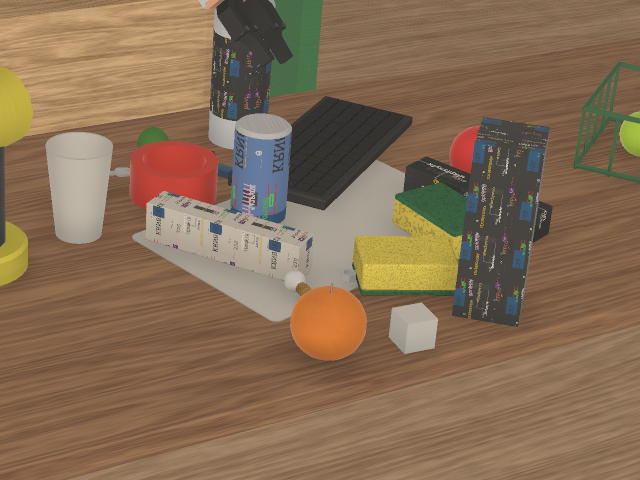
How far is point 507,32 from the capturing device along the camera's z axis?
198.41 inches

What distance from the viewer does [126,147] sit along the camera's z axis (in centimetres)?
211.0

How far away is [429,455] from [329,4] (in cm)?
240.2

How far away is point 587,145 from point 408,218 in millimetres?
379

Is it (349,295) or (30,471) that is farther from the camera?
(349,295)

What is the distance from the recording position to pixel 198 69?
12.926ft

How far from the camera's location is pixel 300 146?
83.15 inches

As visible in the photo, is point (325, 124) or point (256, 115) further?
point (325, 124)

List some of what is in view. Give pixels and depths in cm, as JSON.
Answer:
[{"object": "cube", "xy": [413, 328], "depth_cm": 170.5}]

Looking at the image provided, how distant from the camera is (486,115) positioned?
7.521 ft

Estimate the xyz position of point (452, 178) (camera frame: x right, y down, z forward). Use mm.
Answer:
(161, -75, 2009)

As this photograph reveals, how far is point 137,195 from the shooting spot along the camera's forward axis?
6.429ft

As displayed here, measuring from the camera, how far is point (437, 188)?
6.497 ft

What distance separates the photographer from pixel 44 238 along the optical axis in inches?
73.95

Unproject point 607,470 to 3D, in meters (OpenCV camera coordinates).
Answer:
(0.527, 0.423, 3.028)

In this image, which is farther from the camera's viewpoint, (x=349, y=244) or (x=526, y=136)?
(x=349, y=244)

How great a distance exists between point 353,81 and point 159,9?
91.7 cm

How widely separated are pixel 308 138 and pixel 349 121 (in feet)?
0.29
